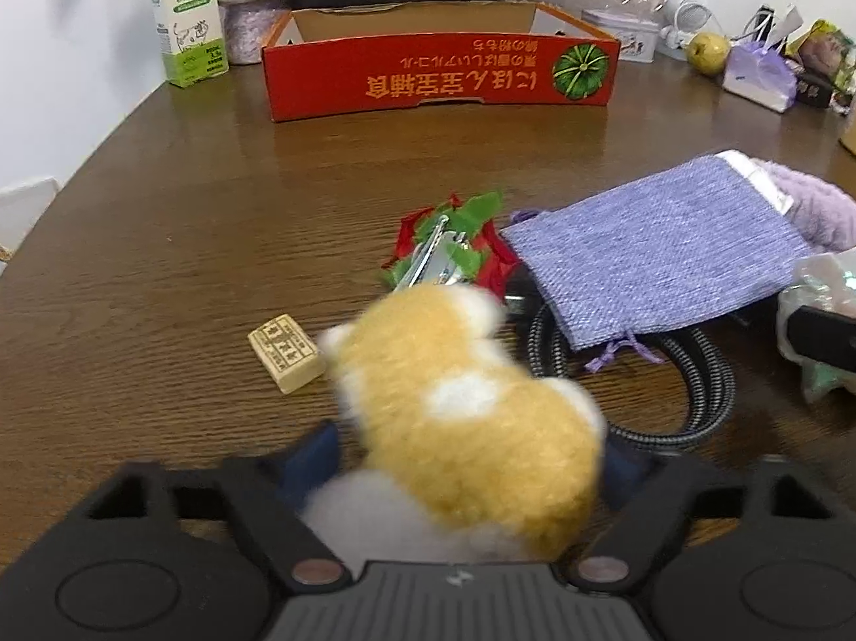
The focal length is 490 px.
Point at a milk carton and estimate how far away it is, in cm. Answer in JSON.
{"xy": [188, 3], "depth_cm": 44.5}
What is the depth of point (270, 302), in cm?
22.7
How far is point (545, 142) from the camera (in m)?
0.369
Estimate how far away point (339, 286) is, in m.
0.236
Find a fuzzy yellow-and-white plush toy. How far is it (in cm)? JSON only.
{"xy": [464, 396], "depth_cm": 12.1}
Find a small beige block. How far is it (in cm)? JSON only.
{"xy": [286, 353], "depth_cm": 18.8}
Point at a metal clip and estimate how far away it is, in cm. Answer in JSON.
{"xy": [441, 252], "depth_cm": 20.1}
